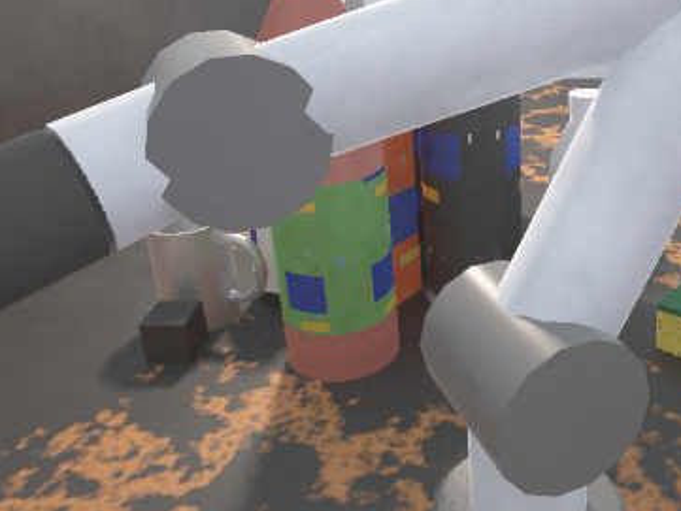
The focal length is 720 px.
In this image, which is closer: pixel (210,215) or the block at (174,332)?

Pixel (210,215)

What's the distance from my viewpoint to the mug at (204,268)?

61.7 cm

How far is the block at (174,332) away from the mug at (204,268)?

5.9 cm

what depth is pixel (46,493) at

48.9 cm

